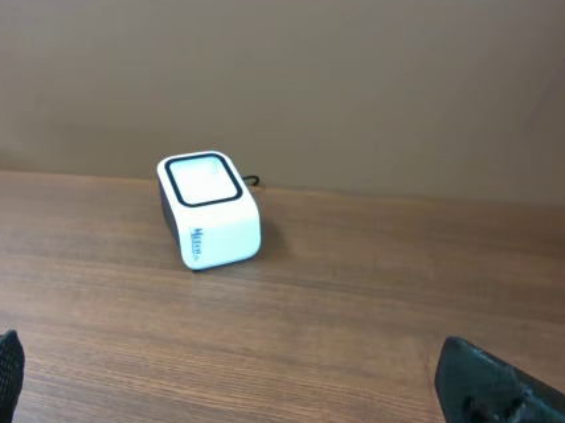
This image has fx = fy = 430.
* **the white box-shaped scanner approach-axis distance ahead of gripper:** 33 cm
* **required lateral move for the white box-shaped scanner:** left
